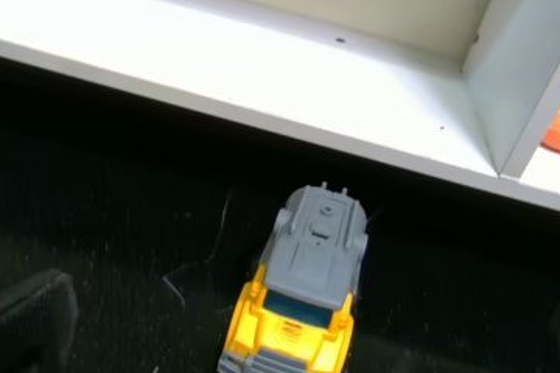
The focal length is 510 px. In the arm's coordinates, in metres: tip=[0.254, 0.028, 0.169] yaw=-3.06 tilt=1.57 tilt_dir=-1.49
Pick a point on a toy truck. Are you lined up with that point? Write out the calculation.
Toy truck: pixel (301, 294)
Spot straight below the gripper: below the image
Error right in the image ≈ 0.018 m
Error up in the image ≈ 0.101 m
Image right, in the arm's axes = (cos(yaw), sin(yaw)) = (cos(-3.06), sin(-3.06)) = (-0.997, -0.082)
Image up, in the arm's axes = (-sin(yaw), cos(yaw)) = (0.082, -0.997)
Move = error right × image right + error up × image up = 0.018 × (-0.997, -0.082) + 0.101 × (0.082, -0.997) = (-0.010, -0.102) m
Target = tip + move = (0.254, 0.028) + (-0.010, -0.102) = (0.244, -0.074) m
Length of the move = √((-0.010)² + (-0.102)²) = 0.102 m
Lined up (within 0.02 m)? 0.102 ≥ 0.02, so no
